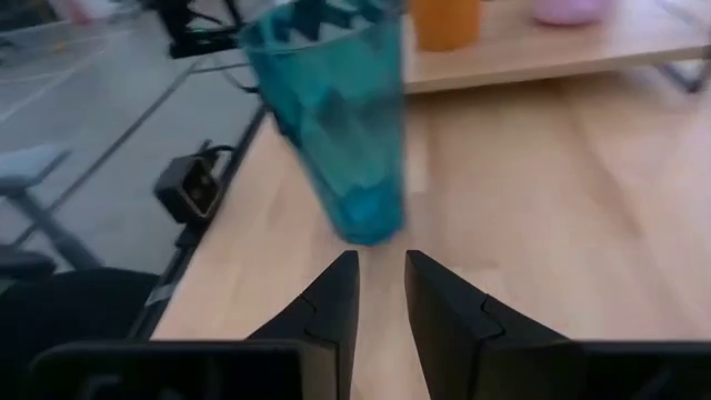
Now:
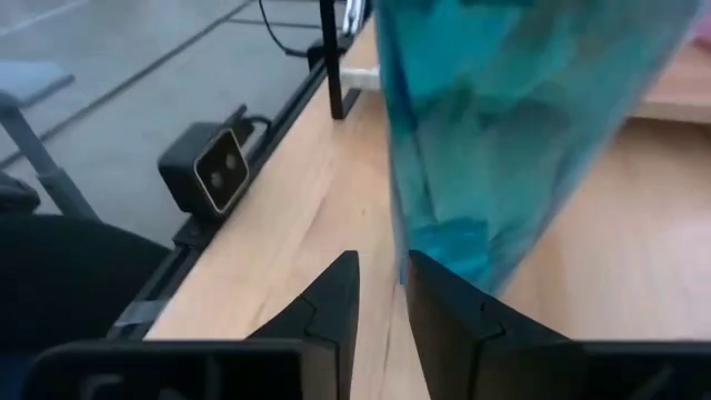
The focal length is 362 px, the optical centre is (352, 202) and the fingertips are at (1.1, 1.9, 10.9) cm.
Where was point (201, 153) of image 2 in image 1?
[183, 176]
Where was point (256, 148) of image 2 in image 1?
[224, 168]
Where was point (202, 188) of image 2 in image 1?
[189, 200]
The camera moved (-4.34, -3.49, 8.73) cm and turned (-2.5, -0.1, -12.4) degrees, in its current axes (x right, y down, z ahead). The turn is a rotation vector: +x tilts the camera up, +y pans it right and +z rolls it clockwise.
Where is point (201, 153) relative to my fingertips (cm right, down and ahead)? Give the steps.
Same point in image 1: (183, 176)
Lens distortion: small
Corrected for the turn = (183, 176) rotated by (2.5, 0.1, 12.4) degrees = (194, 124)
Shift in y = 124 - 153 = -29 px
Pixels from centre = 124 - 202 = -78 px
Depth = (focal length * move down - pixels from centre * move ahead) / shift = (362 * (-3.49) - (-78) * 8.73) / (-29) = (-1263.38 - (-680.94)) / (-29) = -582.44 / (-29) = 20.1 cm
Right of the camera = (x - centre x) * depth / focal length = (201 - 352) * 20.1 / 362 = -8.4 cm
Down from the camera = (y - centre y) * depth / focal length = (153 - 202) * 20.1 / 362 = -2.7 cm
Offset = (right, down, depth) - fingertips = (-8.4, -2.7, 20.1) - (1.1, 1.9, 10.9) = (-9.5, -4.6, 9.2) cm
Between the fingers? no
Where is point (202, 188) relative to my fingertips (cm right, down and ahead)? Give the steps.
Same point in image 1: (189, 200)
Lens distortion: small
Corrected for the turn = (189, 200) rotated by (2.5, 0.1, 12.4) degrees = (195, 149)
Shift in y = 149 - 188 = -39 px
Pixels from centre = 149 - 202 = -53 px
Depth = (focal length * move down - pixels from centre * move ahead) / shift = (362 * (-3.49) - (-53) * 8.73) / (-39) = (-1263.38 - (-462.69)) / (-39) = -800.69 / (-39) = 20.5 cm
Right of the camera = (x - centre x) * depth / focal length = (202 - 352) * 20.5 / 362 = -8.5 cm
Down from the camera = (y - centre y) * depth / focal length = (188 - 202) * 20.5 / 362 = -0.8 cm
Offset = (right, down, depth) - fingertips = (-8.5, -0.8, 20.5) - (1.1, 1.9, 10.9) = (-9.6, -2.7, 9.6) cm
Between the fingers? no
